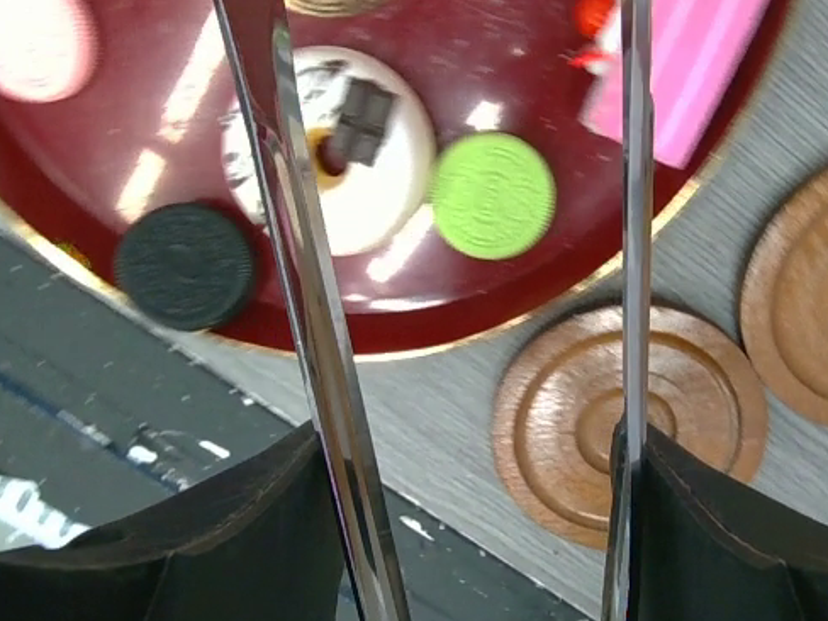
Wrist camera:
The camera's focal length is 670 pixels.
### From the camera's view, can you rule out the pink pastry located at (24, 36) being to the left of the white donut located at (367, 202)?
no

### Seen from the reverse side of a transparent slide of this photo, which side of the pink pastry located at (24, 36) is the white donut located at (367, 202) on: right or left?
left

